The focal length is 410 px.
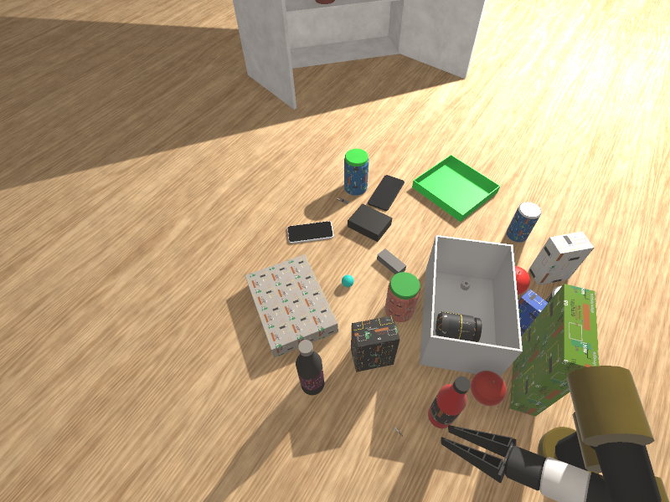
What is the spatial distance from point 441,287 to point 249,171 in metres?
0.81

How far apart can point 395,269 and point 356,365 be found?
32.5 centimetres

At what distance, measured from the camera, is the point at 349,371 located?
1.05 m

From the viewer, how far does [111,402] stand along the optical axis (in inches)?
40.16

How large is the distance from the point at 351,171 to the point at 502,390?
77.6cm

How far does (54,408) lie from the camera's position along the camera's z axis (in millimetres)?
1013

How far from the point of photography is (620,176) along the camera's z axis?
1.46 m

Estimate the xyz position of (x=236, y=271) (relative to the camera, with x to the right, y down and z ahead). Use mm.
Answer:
(-300, 63, 1247)

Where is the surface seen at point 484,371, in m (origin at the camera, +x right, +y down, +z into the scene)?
(0.362, 0.291, 0.989)

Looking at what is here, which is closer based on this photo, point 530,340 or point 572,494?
point 572,494

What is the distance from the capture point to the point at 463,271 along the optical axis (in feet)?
3.93

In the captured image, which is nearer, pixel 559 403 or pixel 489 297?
pixel 559 403

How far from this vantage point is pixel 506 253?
1.10 metres

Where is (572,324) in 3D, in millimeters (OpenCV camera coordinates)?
(458, 141, 788)

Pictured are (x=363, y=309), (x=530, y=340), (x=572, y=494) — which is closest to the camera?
(x=572, y=494)

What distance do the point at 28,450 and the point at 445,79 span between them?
1.95 meters

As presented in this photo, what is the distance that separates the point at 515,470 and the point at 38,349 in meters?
1.20

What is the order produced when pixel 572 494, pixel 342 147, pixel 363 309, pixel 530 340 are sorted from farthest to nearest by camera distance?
pixel 342 147
pixel 363 309
pixel 530 340
pixel 572 494

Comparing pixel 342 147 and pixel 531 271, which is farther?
pixel 342 147

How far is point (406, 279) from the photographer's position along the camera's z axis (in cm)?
105.3

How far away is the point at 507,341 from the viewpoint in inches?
39.28

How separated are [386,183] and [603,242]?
0.71 m

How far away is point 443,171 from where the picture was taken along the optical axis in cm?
148.5
